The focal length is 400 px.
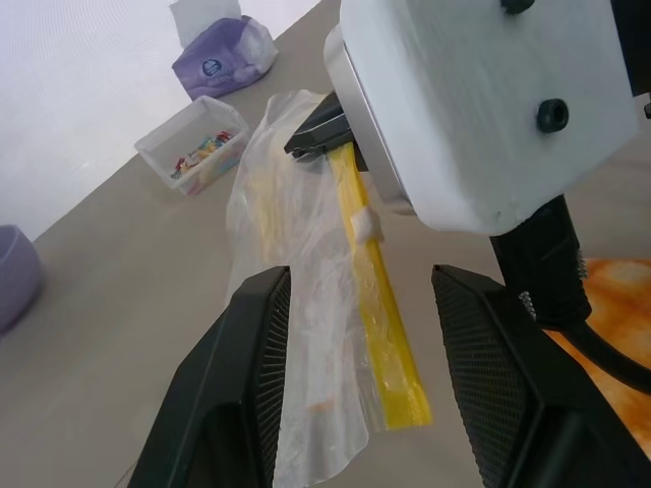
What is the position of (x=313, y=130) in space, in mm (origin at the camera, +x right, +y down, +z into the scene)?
(-4, -42, 147)

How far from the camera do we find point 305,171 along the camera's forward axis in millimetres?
176

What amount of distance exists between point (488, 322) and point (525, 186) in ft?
0.081

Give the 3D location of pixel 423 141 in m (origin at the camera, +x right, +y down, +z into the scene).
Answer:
(0.017, -0.018, 0.068)

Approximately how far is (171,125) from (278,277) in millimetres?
479

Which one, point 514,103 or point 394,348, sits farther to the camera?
point 394,348

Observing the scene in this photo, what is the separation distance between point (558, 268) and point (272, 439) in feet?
0.275

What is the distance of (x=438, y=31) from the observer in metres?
0.064

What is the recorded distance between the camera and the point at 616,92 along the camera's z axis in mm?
75

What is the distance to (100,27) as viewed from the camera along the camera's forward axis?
0.693 metres

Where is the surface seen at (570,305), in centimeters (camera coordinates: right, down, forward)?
(6.7, 1.6, 10.9)

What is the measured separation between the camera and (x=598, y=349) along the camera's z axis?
0.121 metres

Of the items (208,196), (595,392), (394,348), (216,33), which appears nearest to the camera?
(595,392)

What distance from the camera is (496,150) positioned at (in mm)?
68

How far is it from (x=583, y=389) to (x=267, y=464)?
5.2 centimetres

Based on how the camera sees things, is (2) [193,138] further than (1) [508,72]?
Yes

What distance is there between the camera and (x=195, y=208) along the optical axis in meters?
0.418

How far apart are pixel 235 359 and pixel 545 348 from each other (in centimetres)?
5.1

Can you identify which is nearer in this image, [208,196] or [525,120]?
[525,120]

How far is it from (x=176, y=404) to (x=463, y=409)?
0.192ft

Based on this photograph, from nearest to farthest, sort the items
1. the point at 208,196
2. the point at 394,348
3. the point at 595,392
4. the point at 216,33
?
1. the point at 595,392
2. the point at 394,348
3. the point at 208,196
4. the point at 216,33

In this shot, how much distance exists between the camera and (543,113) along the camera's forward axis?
0.069m

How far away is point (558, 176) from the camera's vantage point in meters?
0.072
